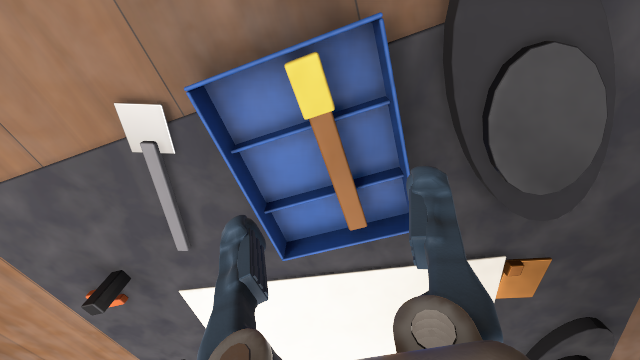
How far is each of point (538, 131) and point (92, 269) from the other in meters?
0.486

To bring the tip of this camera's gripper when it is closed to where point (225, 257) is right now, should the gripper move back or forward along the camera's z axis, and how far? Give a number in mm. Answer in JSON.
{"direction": "back", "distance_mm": 17}

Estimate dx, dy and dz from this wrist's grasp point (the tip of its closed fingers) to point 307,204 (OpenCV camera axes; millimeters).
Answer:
(-18, 10, 129)

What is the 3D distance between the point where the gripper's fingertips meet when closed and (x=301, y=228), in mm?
152

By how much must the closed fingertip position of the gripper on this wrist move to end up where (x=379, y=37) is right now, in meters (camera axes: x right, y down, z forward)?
(0.034, -0.107, 0.041)

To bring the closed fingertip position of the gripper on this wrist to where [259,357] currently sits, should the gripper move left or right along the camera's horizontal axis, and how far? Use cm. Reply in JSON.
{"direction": "left", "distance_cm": 2.0}

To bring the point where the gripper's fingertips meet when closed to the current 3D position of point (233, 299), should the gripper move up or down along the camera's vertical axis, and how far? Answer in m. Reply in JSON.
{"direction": "down", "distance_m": 0.026}

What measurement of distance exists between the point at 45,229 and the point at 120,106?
197 mm

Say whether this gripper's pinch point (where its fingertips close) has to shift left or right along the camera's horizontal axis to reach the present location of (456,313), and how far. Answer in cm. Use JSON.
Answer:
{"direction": "right", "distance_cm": 2.6}

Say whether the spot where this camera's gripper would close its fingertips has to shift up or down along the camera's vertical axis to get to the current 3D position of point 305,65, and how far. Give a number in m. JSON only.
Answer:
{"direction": "up", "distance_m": 0.090}

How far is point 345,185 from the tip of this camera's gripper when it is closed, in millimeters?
92

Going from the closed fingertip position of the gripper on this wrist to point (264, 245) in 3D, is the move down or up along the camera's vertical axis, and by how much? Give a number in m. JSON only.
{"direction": "down", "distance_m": 0.018}

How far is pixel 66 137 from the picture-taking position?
0.742 feet

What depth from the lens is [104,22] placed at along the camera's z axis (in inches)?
7.13

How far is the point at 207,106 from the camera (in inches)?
7.57

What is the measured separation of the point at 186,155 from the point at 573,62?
30.2cm

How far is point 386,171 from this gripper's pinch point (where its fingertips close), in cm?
12.2

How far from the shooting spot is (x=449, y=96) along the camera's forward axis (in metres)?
0.193

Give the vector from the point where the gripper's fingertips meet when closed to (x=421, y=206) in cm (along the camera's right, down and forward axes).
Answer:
(3.2, -0.5, -3.1)

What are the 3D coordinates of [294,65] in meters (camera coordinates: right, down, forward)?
(-0.017, -0.075, 0.164)
